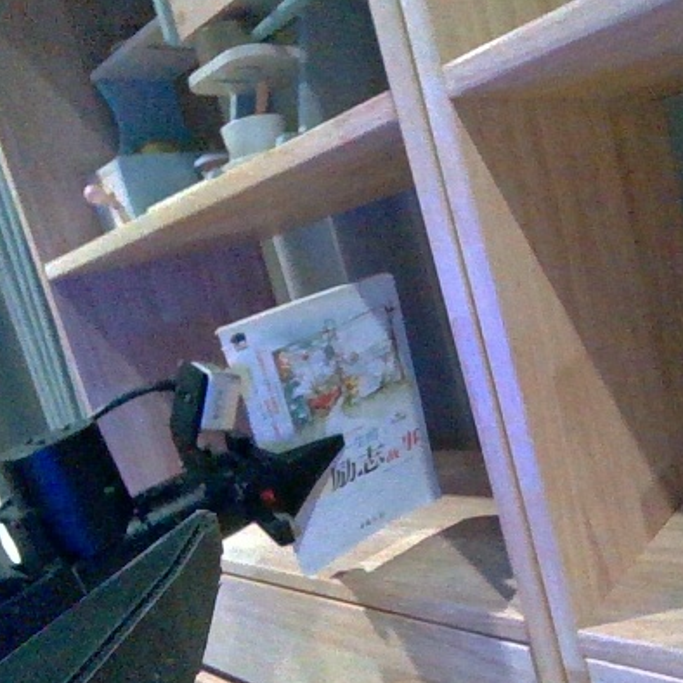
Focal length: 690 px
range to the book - 499 mm.
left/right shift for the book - Left: 85 mm.
